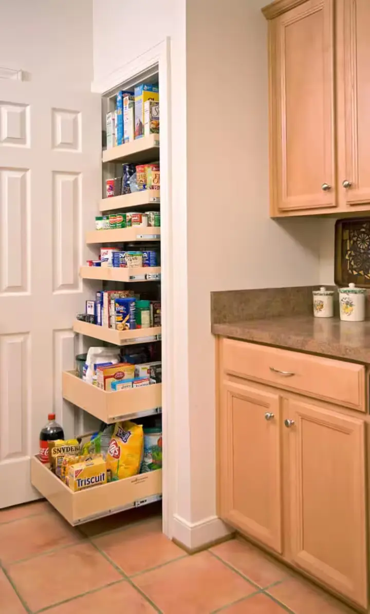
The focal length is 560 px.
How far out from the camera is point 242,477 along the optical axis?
2150mm

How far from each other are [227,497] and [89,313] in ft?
3.34

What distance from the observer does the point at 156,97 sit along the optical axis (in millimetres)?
2363

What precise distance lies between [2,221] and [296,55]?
1.44 metres

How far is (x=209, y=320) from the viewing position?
2221mm

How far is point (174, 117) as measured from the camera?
2170 millimetres

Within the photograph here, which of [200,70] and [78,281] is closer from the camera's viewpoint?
[200,70]

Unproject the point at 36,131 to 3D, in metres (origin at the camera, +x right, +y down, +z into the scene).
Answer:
(-0.68, -0.81, 2.58)

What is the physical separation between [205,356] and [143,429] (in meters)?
0.49

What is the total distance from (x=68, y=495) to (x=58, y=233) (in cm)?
120

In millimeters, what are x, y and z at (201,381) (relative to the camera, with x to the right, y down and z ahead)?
(64, 295, 2205)

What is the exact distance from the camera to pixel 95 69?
2.76 metres

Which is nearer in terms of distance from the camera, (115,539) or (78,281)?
(115,539)

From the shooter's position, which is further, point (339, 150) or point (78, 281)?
point (78, 281)

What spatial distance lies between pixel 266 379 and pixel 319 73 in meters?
1.19

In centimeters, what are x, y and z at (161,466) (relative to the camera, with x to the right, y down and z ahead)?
(-10, 69, 241)

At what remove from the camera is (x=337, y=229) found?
2.52 meters

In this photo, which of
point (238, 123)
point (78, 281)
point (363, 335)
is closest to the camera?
point (363, 335)

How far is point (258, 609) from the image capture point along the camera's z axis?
1.83 meters

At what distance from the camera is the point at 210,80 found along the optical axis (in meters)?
2.16

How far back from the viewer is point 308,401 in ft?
6.10

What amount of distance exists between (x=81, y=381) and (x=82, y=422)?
383 millimetres

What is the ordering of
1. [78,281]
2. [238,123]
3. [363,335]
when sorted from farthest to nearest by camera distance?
[78,281], [238,123], [363,335]
